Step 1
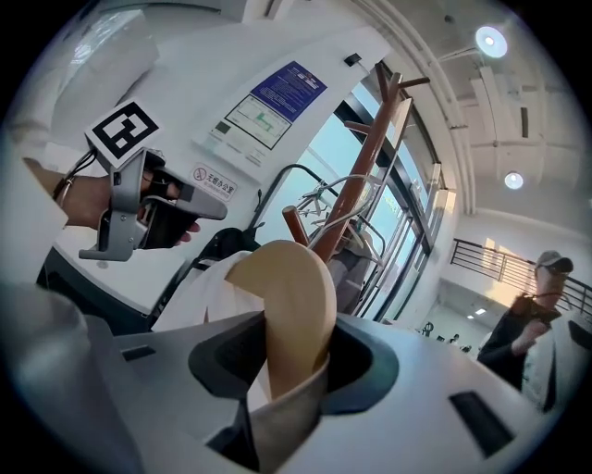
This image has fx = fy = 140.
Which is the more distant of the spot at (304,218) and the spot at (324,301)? The spot at (304,218).
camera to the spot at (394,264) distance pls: 1849 mm.
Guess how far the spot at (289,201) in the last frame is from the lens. 966 mm.
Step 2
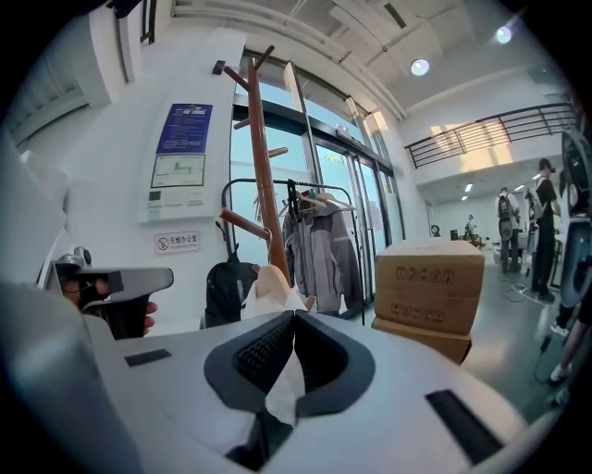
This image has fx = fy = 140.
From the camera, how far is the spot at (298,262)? 1029 mm.
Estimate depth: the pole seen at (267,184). 250 mm.
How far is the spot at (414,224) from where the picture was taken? 2765 mm.
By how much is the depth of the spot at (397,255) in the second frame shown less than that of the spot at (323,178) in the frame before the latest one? 754 mm.
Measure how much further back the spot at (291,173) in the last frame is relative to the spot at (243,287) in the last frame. 784 mm.
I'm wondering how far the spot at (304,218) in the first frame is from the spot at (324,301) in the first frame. 958 mm.
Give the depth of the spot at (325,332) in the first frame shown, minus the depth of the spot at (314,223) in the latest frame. -842 mm.
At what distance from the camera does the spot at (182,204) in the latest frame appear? 591 mm.
